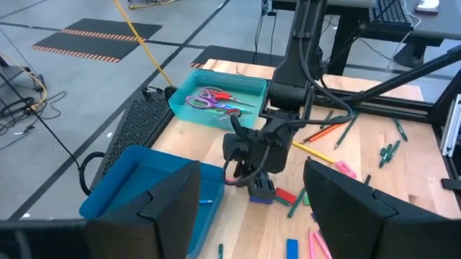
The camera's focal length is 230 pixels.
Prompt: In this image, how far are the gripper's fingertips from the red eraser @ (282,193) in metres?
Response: 0.442 m

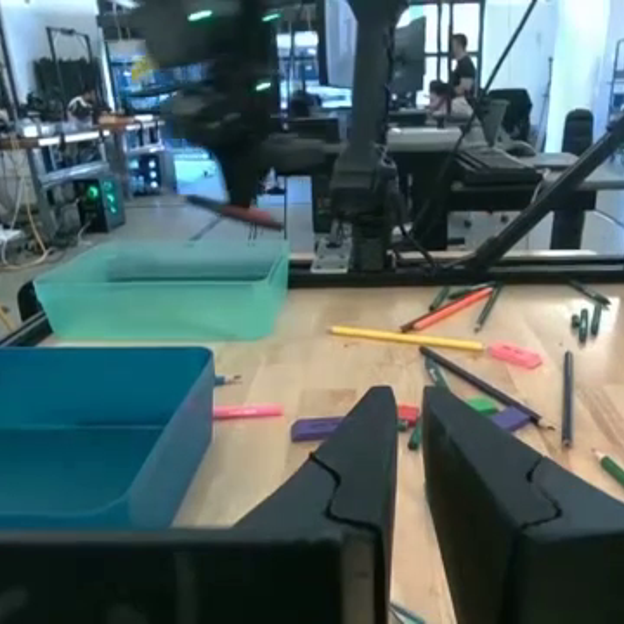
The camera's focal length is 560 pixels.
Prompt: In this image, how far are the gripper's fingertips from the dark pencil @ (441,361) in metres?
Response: 0.434 m

